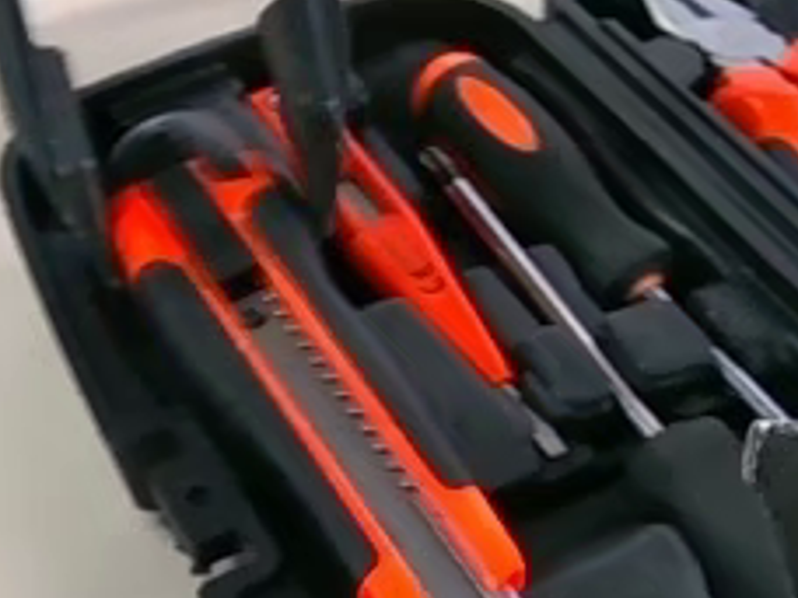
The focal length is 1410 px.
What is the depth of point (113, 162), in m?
0.312
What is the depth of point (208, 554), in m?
0.249
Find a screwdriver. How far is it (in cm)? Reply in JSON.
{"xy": [684, 466], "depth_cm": 26.0}
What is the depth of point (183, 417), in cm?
27.0
